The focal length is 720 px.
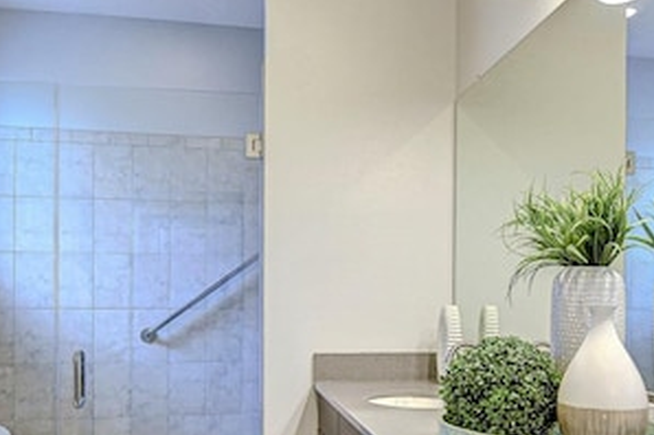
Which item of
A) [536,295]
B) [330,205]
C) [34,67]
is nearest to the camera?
[536,295]

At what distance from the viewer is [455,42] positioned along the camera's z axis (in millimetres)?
2866

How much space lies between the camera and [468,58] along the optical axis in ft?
8.94

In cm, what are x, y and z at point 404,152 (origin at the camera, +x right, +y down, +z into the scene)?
(31, -24, 280)

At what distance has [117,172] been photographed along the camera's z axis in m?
3.46

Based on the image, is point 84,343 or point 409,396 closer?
point 409,396

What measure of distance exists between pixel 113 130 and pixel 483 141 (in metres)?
1.76

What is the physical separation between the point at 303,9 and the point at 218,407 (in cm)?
187

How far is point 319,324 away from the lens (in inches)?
105

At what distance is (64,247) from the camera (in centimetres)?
333

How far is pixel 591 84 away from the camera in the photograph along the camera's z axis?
1850mm

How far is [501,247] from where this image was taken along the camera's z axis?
235cm

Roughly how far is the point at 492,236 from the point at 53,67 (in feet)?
8.59

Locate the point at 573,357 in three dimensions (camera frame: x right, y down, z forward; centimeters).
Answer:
(51, 28, 140)

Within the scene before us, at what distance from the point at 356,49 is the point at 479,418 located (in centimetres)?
182

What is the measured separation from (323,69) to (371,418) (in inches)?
57.7

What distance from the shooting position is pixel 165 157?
360cm

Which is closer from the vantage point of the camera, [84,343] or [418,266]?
[418,266]

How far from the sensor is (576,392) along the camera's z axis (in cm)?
125

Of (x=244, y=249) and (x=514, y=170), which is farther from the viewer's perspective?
(x=244, y=249)

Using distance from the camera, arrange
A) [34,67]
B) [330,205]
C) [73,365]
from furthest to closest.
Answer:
[34,67] → [73,365] → [330,205]

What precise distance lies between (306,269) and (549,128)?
1.04 metres

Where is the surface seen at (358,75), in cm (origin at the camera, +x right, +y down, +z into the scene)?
(13, -53, 281)
